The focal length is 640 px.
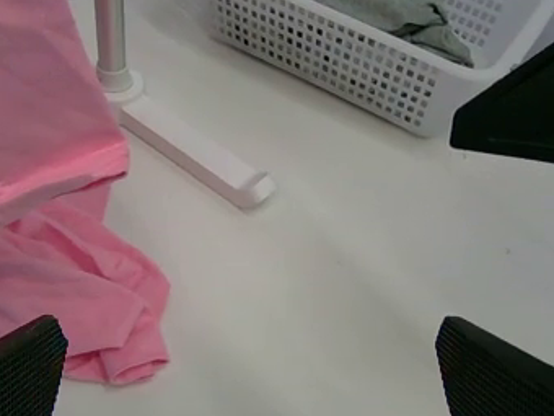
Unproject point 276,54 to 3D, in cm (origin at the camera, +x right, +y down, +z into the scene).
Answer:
(-0.1, -15.5, 66.1)

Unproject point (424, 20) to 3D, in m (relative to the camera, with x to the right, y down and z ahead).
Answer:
(0.142, -0.180, 0.630)

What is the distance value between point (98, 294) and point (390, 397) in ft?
0.679

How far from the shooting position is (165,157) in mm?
556

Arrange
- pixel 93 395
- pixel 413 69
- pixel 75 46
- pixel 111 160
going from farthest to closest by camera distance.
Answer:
pixel 413 69 > pixel 93 395 > pixel 111 160 > pixel 75 46

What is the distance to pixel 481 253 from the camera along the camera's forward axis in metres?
0.540

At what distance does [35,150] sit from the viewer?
276mm

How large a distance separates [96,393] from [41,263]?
0.089 meters

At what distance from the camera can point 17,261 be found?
38.4 cm

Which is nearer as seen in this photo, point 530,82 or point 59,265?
point 530,82

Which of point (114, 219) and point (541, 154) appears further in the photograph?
point (114, 219)

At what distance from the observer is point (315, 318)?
46.1cm

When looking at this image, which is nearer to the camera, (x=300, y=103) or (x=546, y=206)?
(x=546, y=206)

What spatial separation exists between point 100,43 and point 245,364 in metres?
0.299

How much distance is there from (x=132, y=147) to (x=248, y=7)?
0.606 ft

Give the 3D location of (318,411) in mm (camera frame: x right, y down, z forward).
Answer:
(27, 134, 409)

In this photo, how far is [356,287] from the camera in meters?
0.489

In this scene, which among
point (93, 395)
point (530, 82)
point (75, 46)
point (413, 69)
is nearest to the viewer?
point (530, 82)

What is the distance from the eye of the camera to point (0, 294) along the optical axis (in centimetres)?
37.7

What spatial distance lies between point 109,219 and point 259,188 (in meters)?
0.121

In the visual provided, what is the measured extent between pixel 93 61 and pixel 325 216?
285mm

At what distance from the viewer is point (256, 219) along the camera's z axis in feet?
1.717

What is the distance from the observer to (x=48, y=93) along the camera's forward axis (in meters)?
0.265
